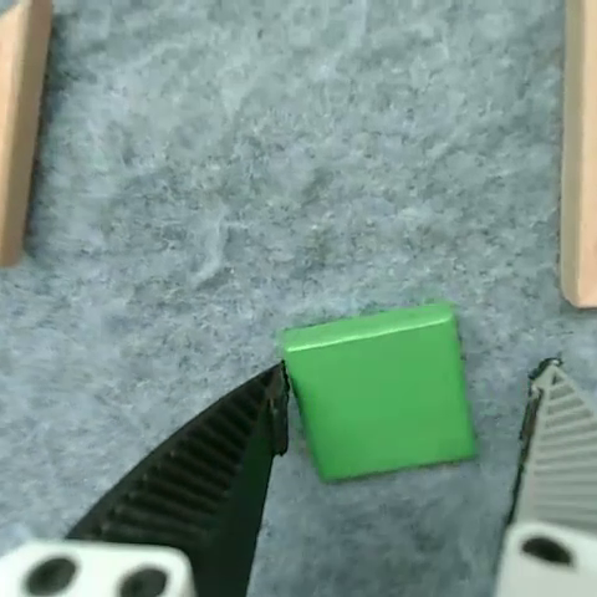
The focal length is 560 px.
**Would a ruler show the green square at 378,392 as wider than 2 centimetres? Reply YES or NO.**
YES

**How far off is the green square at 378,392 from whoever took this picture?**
Somewhere near 115 millimetres.

